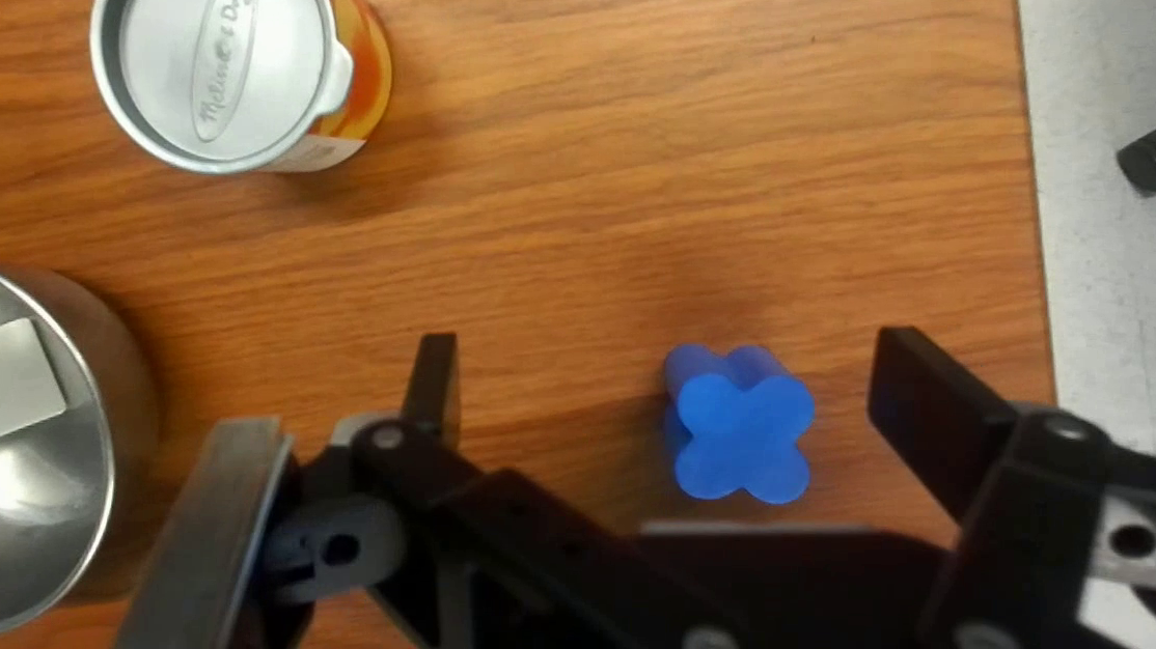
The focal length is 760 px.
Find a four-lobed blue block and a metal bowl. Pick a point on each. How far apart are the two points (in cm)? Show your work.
Four-lobed blue block: at (743, 436), depth ~ 21.2 cm
Metal bowl: at (124, 399), depth ~ 22.9 cm
Gap across the image ~ 18.2 cm
Depth gap = 22.9 - 21.2 = 1.7 cm
Total distance = sqrt(gap across the image**2 + depth gap**2) = sqrt(18.2**2 + 1.7**2) = 18.3 cm
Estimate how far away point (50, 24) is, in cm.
25.4
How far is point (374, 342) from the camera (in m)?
0.259
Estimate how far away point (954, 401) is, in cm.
13.3
